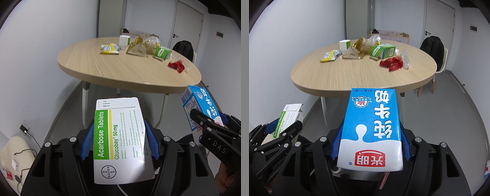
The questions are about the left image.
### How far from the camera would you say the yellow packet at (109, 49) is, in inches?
12.5 in

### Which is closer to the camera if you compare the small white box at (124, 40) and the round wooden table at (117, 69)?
the round wooden table

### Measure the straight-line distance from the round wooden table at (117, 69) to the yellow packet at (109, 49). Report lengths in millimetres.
153 mm

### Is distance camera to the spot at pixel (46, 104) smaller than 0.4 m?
nope

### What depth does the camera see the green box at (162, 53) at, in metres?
0.302 m

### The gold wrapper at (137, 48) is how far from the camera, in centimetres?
30.2 cm

